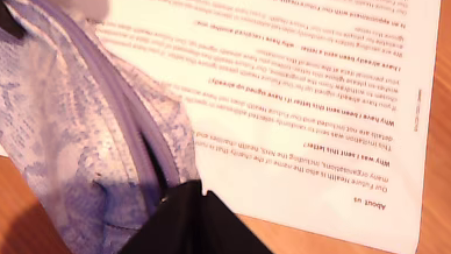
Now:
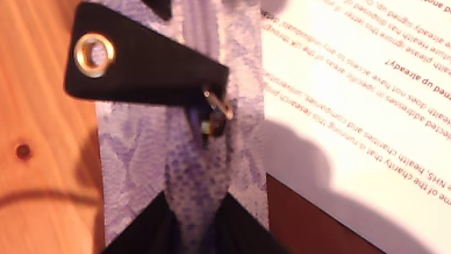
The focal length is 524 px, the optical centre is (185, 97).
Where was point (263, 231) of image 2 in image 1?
on the gripper
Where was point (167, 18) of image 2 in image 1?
moved
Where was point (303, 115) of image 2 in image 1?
hidden
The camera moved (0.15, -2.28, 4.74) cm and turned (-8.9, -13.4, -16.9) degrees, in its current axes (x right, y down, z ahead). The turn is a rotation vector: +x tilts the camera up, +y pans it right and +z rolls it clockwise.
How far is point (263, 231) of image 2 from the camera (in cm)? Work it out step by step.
Match in image 1: it moves with the camera, so can't triangulate
Depth by eye: about 10.6 cm
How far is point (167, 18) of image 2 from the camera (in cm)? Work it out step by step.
Match in image 1: it moved, so can't triangulate
Depth by eye: about 13.0 cm
